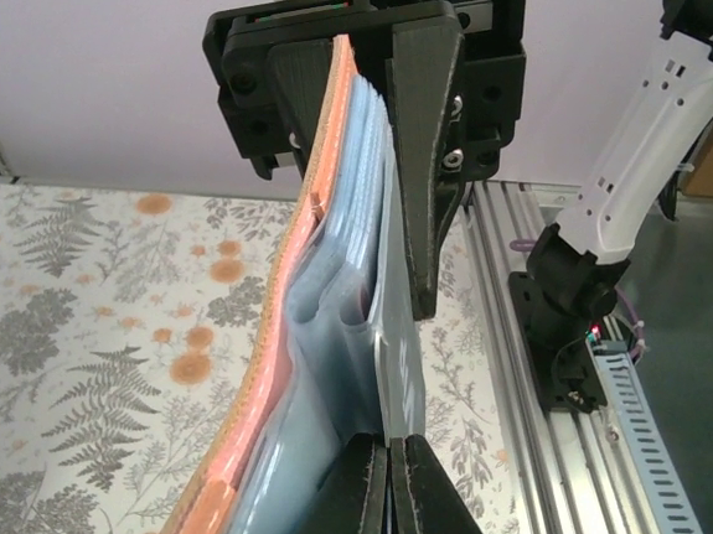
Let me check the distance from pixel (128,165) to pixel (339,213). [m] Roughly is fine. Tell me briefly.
About 0.83 m.

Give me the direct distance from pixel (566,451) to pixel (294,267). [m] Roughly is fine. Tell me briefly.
0.52 m

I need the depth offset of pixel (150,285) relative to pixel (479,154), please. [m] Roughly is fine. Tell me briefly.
Around 0.45 m deeper.

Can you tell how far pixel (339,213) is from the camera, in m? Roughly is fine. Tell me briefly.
0.09 m.

